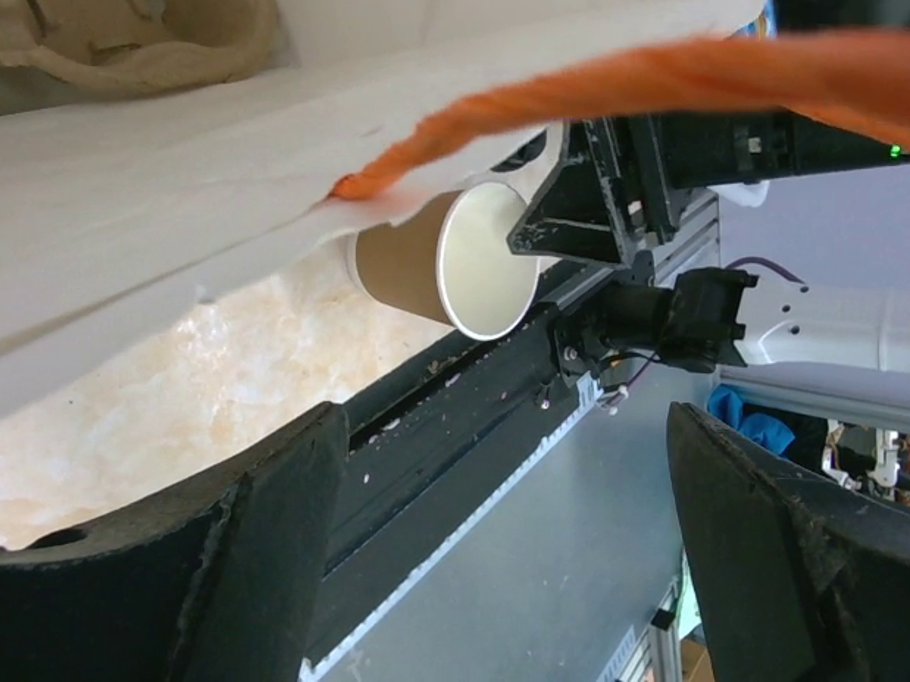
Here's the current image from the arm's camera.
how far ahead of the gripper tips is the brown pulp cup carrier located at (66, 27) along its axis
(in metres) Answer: Estimated 0.170m.
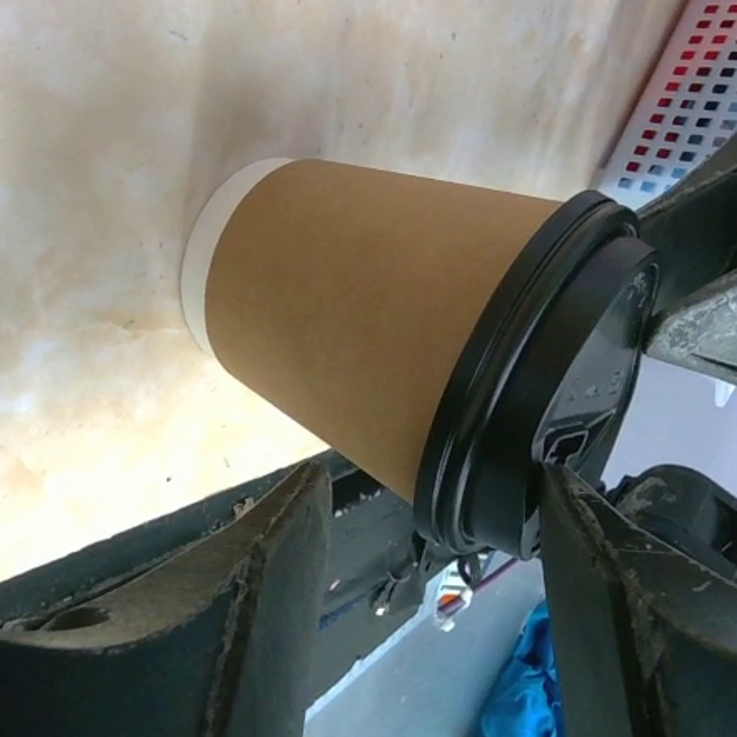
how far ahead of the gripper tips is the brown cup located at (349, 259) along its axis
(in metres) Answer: Estimated 0.043m.
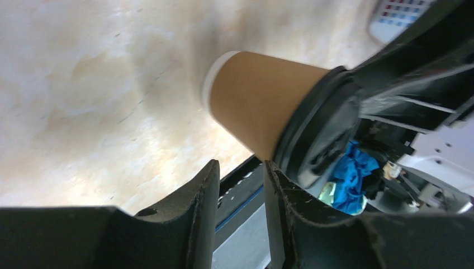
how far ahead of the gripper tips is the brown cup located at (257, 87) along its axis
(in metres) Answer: Estimated 0.045m.
